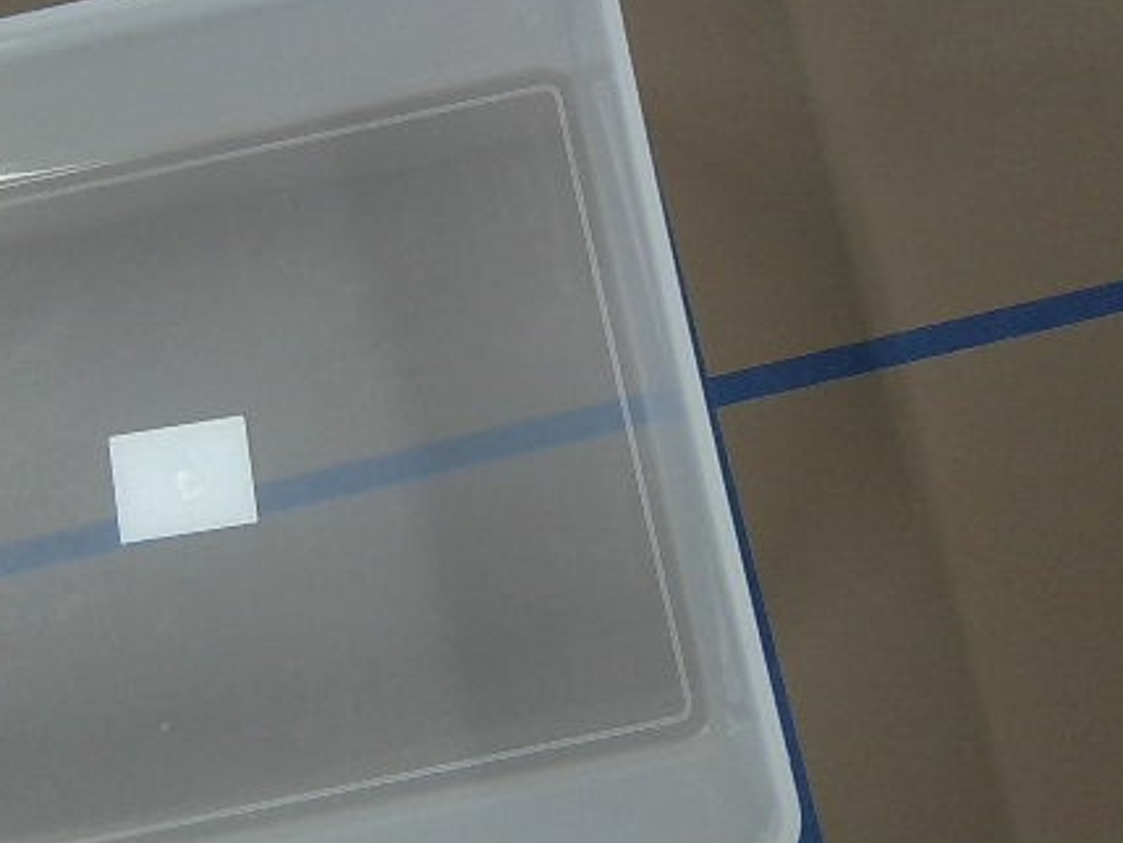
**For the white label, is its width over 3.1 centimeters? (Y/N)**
Y

